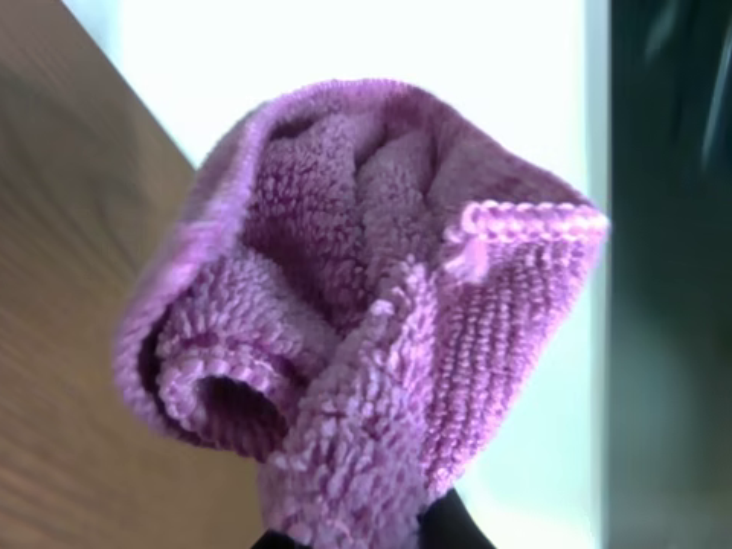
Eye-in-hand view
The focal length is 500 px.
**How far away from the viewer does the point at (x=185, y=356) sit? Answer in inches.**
I'd say 3.0 in.

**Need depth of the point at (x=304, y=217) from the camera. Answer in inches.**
3.6 in from the camera.

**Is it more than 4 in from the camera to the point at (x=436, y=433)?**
No

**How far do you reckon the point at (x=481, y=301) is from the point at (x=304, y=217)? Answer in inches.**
About 1.4 in apart.

